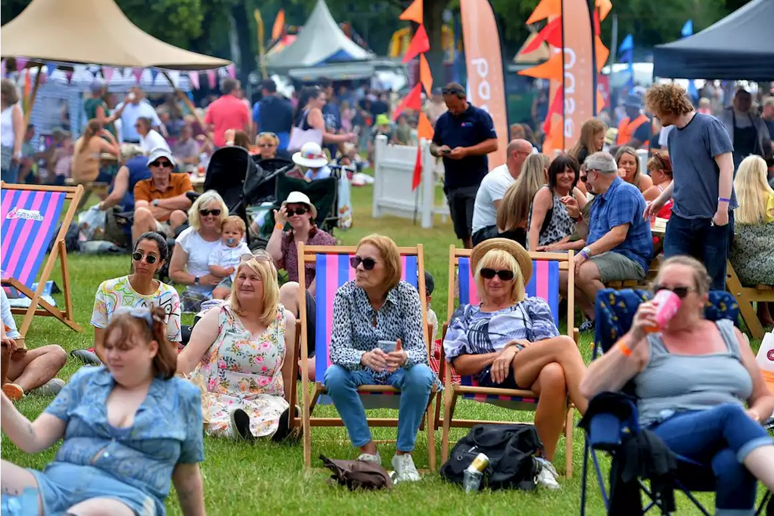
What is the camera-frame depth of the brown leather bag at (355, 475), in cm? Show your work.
Edges: (325, 467), (389, 476)
True span across the line of sight ≈ 27.3 cm
Span in pixels = √((389 - 325)² + (476 - 467)²) = 65 px
Focal length ≈ 2350 px
Distance = focal length · true span / span in pixels = 2350 · 27.3 / 65 = 987.0 cm
